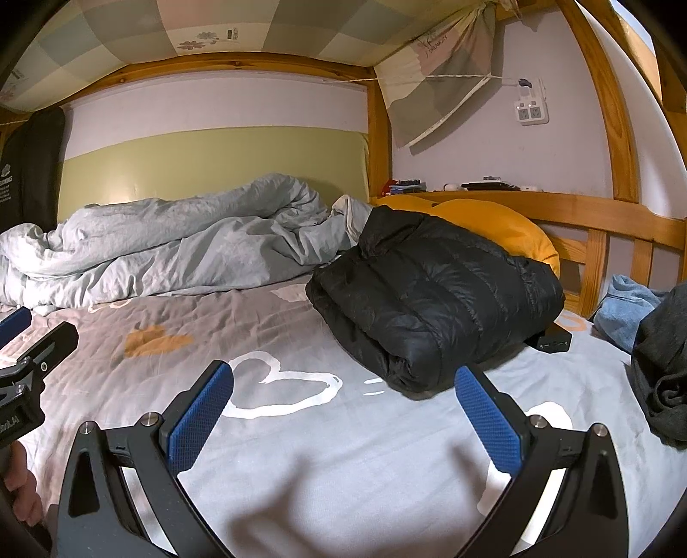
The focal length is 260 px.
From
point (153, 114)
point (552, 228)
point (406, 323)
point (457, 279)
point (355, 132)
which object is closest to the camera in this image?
point (406, 323)

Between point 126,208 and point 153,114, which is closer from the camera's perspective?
point 126,208

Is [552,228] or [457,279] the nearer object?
[457,279]

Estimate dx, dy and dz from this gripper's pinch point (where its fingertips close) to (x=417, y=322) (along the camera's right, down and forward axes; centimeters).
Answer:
(6.4, -0.5, 9.6)

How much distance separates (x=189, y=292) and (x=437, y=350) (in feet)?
1.858

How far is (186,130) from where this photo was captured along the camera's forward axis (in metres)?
0.780

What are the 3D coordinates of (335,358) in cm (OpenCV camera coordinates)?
(-0.8, 8.5, 30.8)

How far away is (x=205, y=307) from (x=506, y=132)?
36.52 inches

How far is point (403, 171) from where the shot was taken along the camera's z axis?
3.537 feet

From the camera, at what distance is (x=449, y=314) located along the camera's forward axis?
0.729ft

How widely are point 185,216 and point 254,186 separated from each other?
0.257 meters

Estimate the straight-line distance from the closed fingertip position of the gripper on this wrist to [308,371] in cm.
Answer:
16.5

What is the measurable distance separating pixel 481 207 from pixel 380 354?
14.90 inches

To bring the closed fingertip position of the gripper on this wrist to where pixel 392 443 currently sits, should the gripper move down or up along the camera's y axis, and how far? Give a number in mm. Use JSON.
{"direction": "down", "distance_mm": 81}

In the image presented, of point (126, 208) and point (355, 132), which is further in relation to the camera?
point (355, 132)

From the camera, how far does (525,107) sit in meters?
0.477

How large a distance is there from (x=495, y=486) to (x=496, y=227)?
16.47 inches

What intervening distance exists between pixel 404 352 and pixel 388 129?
1.205m

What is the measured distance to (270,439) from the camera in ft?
0.593

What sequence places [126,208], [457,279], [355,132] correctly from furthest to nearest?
1. [355,132]
2. [126,208]
3. [457,279]

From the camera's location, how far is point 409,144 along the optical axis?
876 millimetres

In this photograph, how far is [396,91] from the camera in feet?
2.788

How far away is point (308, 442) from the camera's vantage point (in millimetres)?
179

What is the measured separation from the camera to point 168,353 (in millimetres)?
311

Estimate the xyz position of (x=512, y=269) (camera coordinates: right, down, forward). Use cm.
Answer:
(20.0, -2.1, 26.7)

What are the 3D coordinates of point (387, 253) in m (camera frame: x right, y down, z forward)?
(0.061, -0.046, 0.358)

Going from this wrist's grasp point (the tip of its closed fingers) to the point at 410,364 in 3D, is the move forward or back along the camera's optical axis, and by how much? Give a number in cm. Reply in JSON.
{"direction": "forward", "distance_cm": 7.2}
